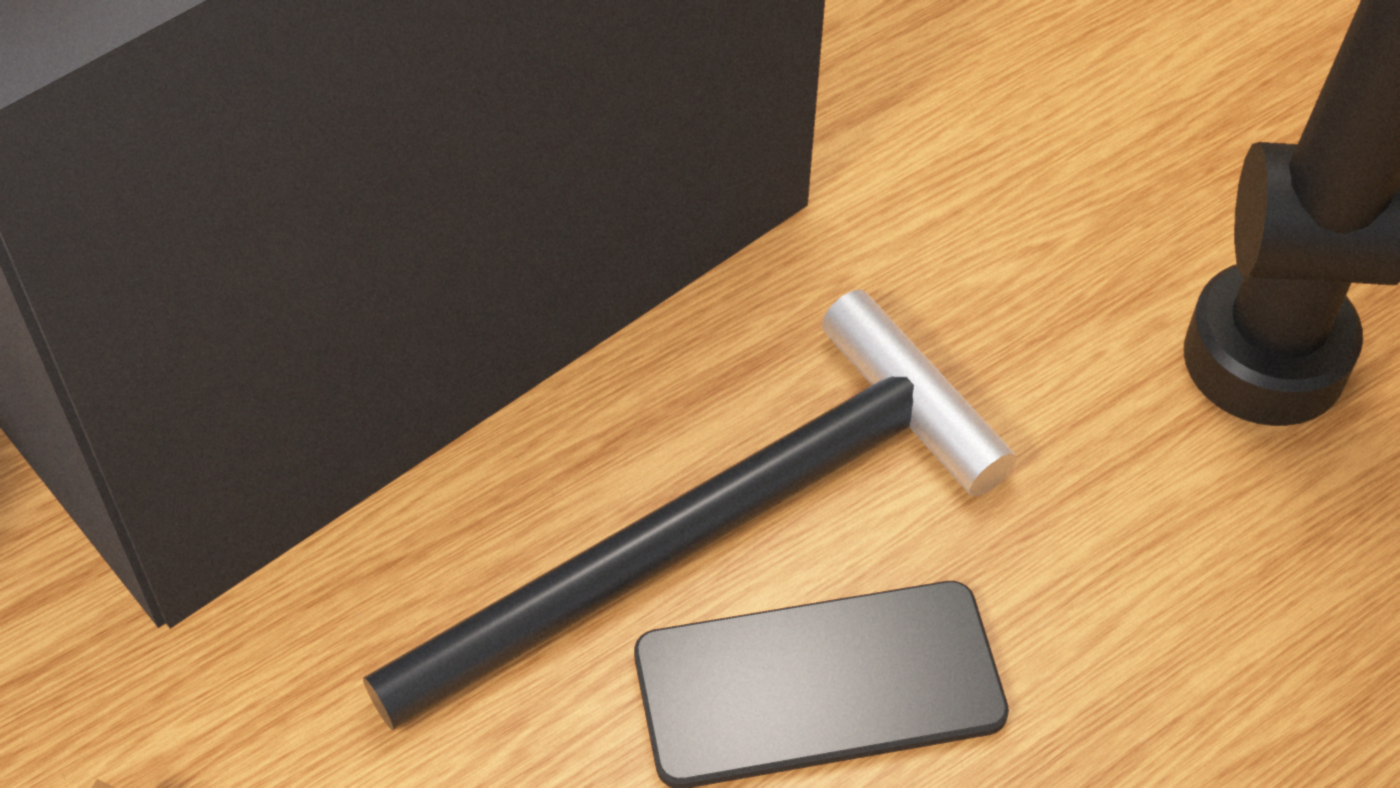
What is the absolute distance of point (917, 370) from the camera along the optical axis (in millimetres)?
913

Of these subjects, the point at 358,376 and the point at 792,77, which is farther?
the point at 792,77

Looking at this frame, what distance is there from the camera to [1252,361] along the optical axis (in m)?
0.907

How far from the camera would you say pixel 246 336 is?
2.516 ft

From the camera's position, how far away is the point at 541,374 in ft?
3.065

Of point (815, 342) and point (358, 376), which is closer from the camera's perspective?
point (358, 376)

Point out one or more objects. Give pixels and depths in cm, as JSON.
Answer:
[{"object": "hammer", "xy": [713, 510], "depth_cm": 87.2}]

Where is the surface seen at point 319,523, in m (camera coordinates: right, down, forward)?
(-0.167, 0.057, 0.889)

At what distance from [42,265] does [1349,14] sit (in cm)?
71.9

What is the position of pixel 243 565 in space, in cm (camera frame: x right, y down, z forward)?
(-19.6, 7.4, 86.9)

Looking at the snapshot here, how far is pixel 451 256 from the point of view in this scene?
82.4 cm

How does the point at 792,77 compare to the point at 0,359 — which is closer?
the point at 0,359

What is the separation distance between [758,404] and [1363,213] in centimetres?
27.8

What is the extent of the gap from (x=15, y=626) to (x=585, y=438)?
0.259 meters

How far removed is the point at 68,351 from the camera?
2.311 feet

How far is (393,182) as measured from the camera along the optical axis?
0.766m

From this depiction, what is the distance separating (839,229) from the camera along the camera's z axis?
3.261ft

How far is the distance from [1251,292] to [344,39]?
42.4 cm
